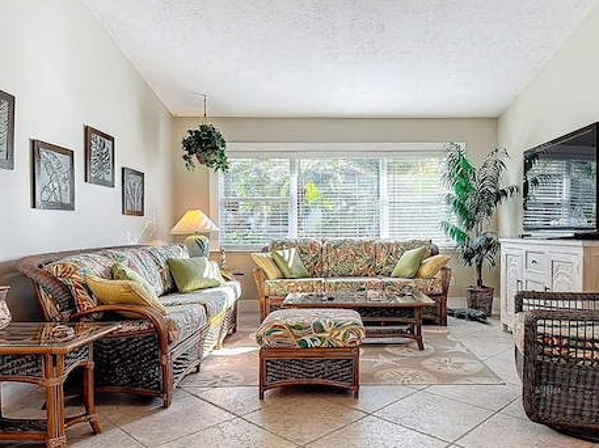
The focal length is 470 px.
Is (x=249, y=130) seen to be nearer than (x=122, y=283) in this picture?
No

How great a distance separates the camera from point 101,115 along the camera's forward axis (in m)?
4.30

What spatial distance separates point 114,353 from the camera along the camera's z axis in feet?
9.43

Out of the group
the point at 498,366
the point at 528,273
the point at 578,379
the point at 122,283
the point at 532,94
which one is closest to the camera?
the point at 578,379

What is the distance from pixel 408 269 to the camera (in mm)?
5185

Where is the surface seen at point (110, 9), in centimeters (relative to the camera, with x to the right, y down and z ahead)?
(-155, -177, 402)

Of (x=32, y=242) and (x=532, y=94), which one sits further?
(x=532, y=94)

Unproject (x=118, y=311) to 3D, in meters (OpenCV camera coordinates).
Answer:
(-1.03, 0.50, 2.83)

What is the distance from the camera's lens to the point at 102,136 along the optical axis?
4300 mm

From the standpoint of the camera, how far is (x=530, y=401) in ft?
7.36

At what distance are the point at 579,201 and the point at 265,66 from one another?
324 cm

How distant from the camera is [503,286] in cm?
470

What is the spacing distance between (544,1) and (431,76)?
140 cm

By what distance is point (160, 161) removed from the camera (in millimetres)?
5792

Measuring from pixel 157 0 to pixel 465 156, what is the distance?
4.07 metres

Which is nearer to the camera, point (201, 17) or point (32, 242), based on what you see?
point (32, 242)

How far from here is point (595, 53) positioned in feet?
12.4

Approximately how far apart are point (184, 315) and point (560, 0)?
12.6 feet

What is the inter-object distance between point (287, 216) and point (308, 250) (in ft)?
2.50

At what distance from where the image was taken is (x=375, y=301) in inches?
153

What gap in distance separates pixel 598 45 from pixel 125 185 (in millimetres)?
4450

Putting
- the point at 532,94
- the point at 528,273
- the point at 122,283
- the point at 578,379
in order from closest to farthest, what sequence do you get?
the point at 578,379
the point at 122,283
the point at 528,273
the point at 532,94

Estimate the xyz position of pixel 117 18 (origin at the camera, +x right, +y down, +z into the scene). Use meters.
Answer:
(-1.54, -1.75, 4.16)
